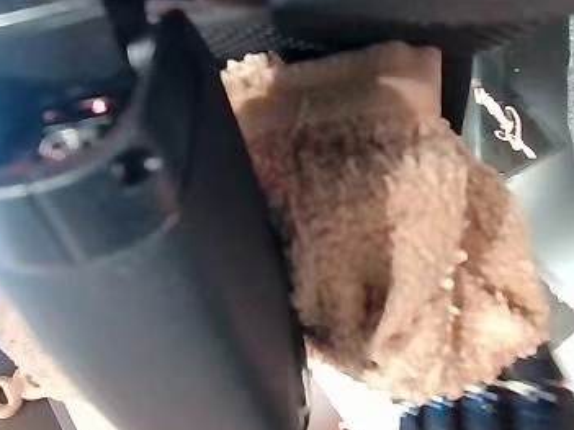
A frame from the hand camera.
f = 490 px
What is the distance between the camera and the spot at (123, 190)? 6.1 cm.
How much farther into the scene does the spot at (331, 121) lie than the spot at (77, 94)? 2.2 cm.
How far away from the viewer does the spot at (110, 115) sit? 6.3 cm.
Say the depth of the spot at (308, 162). 8.6 cm.
Depth reading at the spot at (208, 321)? 7.6 cm.
